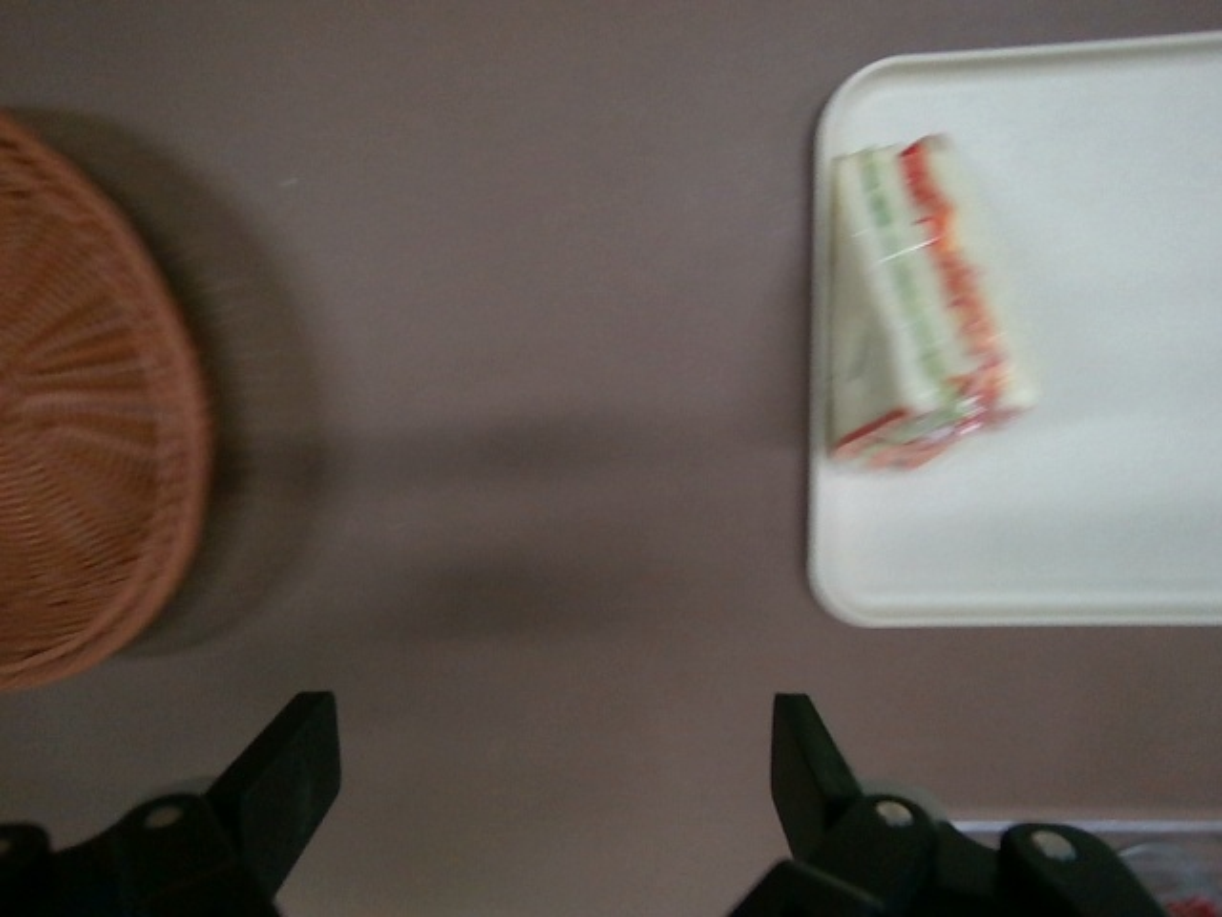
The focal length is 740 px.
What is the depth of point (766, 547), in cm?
38.3
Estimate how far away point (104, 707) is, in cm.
44.2
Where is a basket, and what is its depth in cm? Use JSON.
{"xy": [104, 409], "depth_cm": 38.2}
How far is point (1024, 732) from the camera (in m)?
0.395
